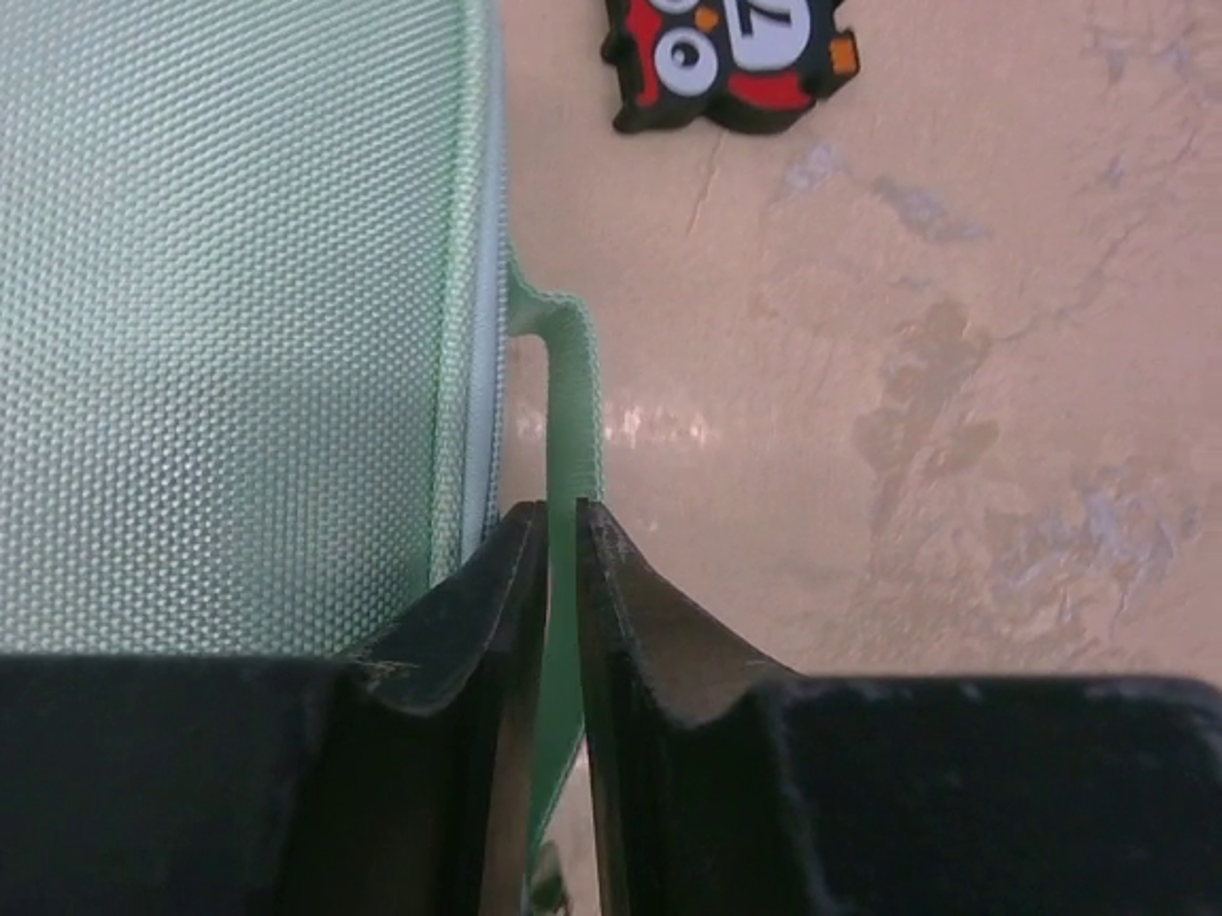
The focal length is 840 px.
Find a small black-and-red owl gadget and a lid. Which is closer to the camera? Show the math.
Small black-and-red owl gadget: at (723, 28), depth ≈ 22.6 cm
Lid: at (160, 279), depth ≈ 13.1 cm
Comparison: 13.1 < 22.6
Closer to the camera: lid
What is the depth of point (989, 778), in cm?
3.1
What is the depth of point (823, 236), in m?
0.248
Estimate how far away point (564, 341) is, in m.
0.211
